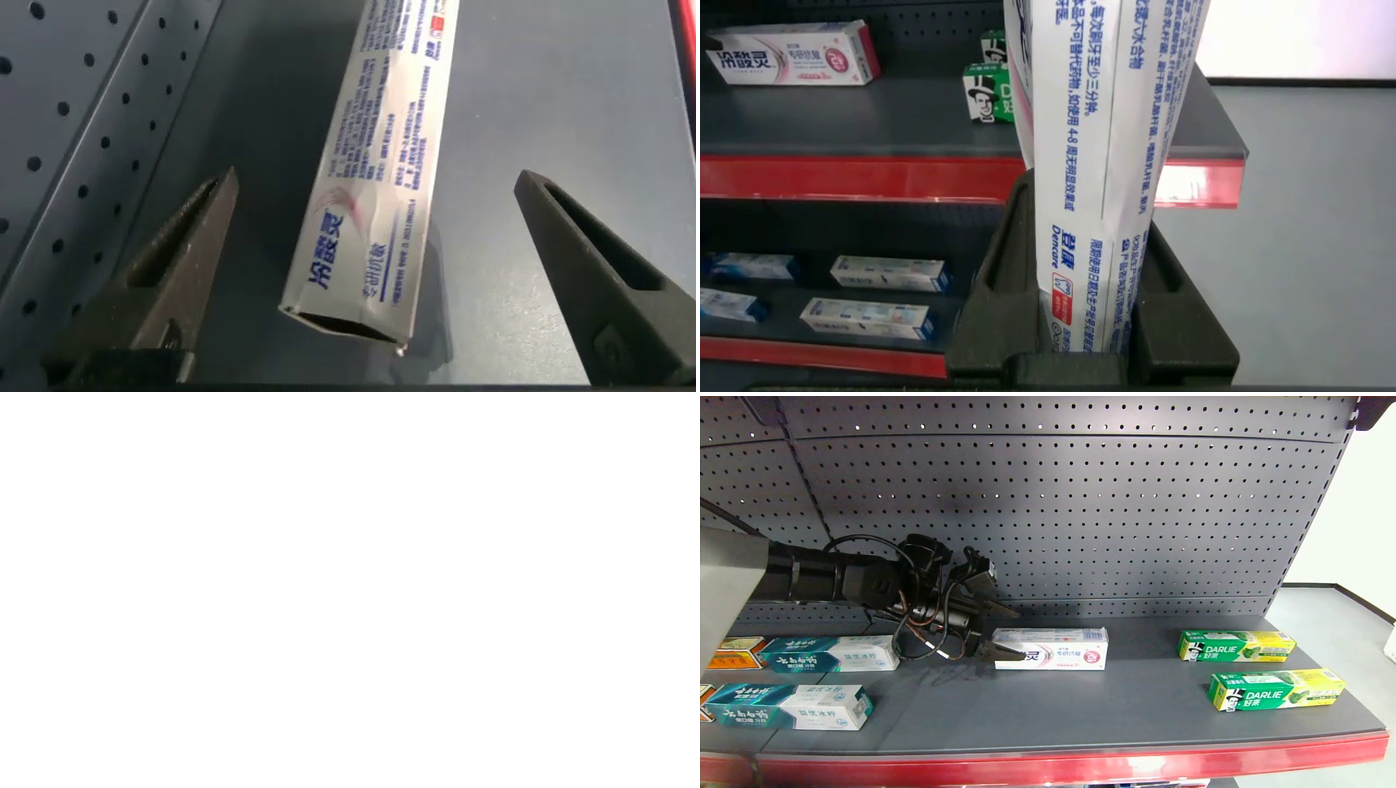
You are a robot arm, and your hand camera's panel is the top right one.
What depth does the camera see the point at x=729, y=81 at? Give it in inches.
18
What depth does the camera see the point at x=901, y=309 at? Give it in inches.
24
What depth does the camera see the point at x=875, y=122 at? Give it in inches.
14
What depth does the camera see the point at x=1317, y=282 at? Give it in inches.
46
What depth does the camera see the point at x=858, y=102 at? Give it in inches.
16
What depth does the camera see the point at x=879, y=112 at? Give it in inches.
15
